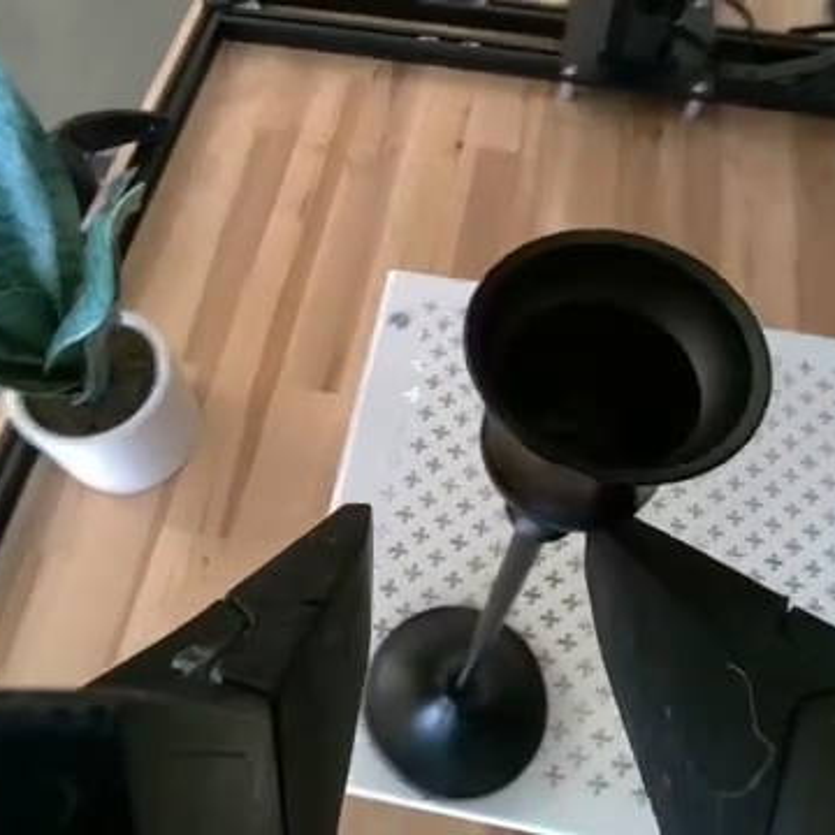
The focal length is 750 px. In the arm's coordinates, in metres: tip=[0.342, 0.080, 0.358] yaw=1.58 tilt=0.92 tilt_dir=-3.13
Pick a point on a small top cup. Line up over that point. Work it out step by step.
Small top cup: pixel (618, 369)
Going straight down, the gripper lands at: (484, 554)
Offset right in the image ≈ 0.017 m
Offset up in the image ≈ 0.017 m
Image right, in the arm's axes = (cos(yaw), sin(yaw)) = (cos(1.58), sin(1.58)) = (-0.009, 1.000)
Image up, in the arm's axes = (-sin(yaw), cos(yaw)) = (-1.000, -0.009)
Move = offset right · image right + offset up · image up = 0.017 · (-0.009, 1.000) + 0.017 · (-1.000, -0.009) = (-0.017, 0.017) m
Goal = tip + move = (0.342, 0.080) + (-0.017, 0.017) = (0.325, 0.097) m
Distance to move = √((-0.017)² + 0.017²) = 0.024 m
Already lined up (within 0.02 m)? 0.024 ≥ 0.02, so no
